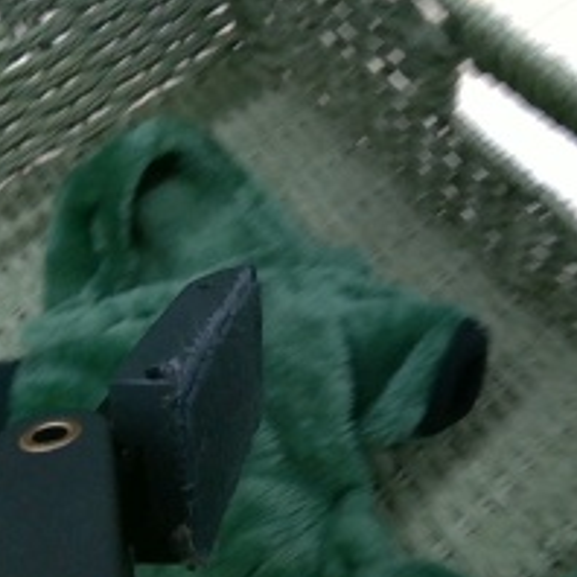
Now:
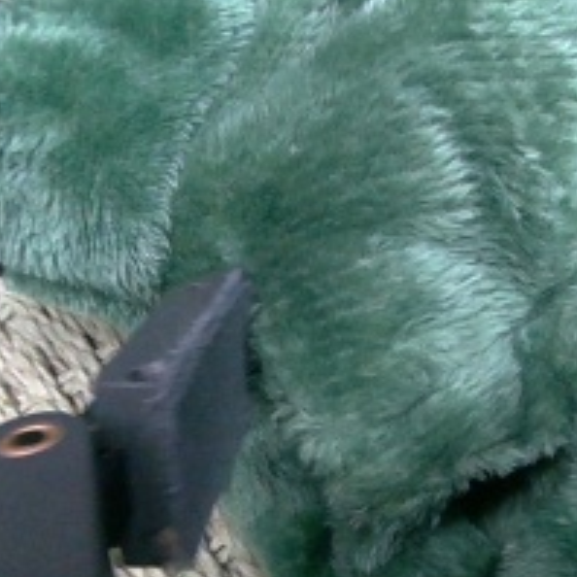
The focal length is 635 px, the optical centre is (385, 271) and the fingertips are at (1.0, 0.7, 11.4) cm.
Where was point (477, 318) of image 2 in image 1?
[293, 516]
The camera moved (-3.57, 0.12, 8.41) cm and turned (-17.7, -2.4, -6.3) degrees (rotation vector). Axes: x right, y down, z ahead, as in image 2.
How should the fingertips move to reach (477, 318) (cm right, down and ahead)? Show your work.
Same point in image 1: (293, 516)
Lens distortion: small
Without the rotation = (293, 516) rotated by (17.7, 2.4, 6.3) degrees = (311, 299)
Parallax in x = 311 - 477 = -166 px
Pixels from centre = 311 - 385 = -74 px
Depth = (focal length * move right - pixels from centre * move ahead) / parallax = (635 * (-3.57) - (-74) * 8.41) / (-166) = (-2266.95 - (-622.34)) / (-166) = -1644.61 / (-166) = 9.9 cm
Right of the camera = (x - centre x) * depth / focal length = (477 - 385) * 9.9 / 635 = 1.4 cm
Down from the camera = (y - centre y) * depth / focal length = (318 - 271) * 9.9 / 635 = 0.7 cm
From the fingertips = (right, down, depth) - fingertips = (1.4, 0.7, 9.9) - (1.0, 0.7, 11.4) = (0.4, 0.0, -1.5) cm
Between the fingers? yes
